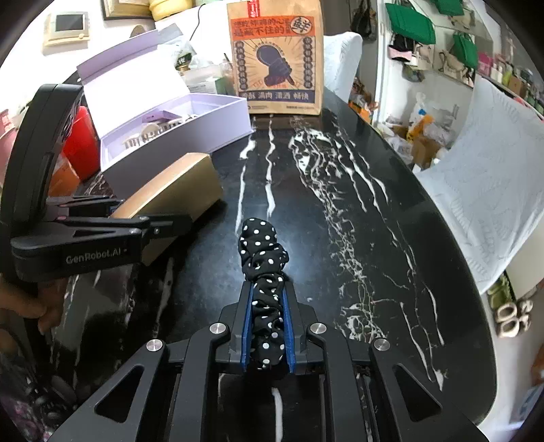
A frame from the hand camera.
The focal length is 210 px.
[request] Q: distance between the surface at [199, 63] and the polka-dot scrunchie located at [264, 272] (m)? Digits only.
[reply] 0.595
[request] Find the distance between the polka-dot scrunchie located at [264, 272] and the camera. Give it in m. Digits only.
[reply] 0.114
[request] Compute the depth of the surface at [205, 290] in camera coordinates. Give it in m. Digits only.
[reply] 0.146
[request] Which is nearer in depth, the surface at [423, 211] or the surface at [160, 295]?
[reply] surface at [160, 295]
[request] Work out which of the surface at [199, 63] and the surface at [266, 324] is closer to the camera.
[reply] surface at [266, 324]
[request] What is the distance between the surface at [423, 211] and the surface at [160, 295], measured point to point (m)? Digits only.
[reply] 0.257
